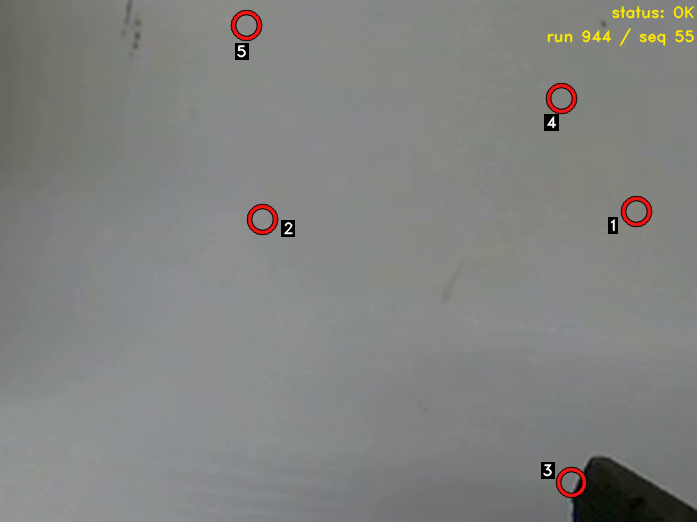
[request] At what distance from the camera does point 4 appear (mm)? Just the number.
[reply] 372
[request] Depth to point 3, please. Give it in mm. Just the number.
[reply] 364
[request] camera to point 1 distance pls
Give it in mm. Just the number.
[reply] 377
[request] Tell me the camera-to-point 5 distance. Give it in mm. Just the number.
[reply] 346
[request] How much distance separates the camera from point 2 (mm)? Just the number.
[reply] 343
